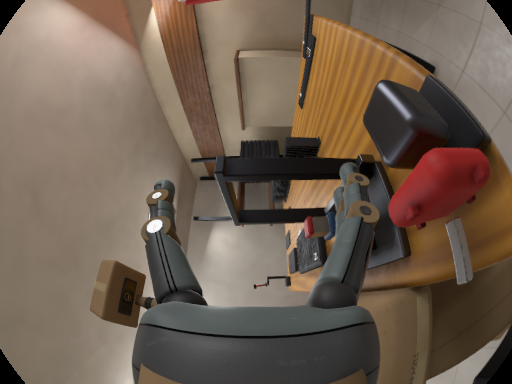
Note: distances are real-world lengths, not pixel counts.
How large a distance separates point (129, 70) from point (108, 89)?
410 mm

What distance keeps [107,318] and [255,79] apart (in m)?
1.997

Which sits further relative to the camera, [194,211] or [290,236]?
[194,211]

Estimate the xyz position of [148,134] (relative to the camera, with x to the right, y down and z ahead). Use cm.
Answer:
(-129.1, -69.1, 183.2)

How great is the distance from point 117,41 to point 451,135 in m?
2.228

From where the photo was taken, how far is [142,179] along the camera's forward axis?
1.761 metres

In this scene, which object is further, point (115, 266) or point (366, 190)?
point (115, 266)

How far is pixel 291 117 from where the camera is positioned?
2004 mm

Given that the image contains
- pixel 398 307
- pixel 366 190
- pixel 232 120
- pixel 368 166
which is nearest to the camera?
pixel 366 190

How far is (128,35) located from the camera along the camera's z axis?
1030 millimetres

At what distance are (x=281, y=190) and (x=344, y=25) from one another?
4.134ft

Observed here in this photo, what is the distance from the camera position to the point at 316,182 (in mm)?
740

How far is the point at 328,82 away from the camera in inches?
19.60

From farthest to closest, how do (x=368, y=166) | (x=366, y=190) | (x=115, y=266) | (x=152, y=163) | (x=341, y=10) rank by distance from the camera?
(x=152, y=163) > (x=341, y=10) > (x=115, y=266) > (x=368, y=166) > (x=366, y=190)

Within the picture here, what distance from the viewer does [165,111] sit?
2123mm

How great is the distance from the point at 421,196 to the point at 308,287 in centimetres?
89.9

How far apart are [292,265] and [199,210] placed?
2.321 metres

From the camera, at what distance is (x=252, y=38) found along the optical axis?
1.377 metres

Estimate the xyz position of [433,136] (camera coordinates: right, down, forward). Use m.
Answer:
(0.150, -0.047, 0.095)

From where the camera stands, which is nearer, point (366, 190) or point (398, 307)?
point (366, 190)

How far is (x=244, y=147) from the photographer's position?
2194 mm

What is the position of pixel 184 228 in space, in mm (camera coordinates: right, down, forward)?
(-1235, 630, 2914)

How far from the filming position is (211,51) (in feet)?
4.863
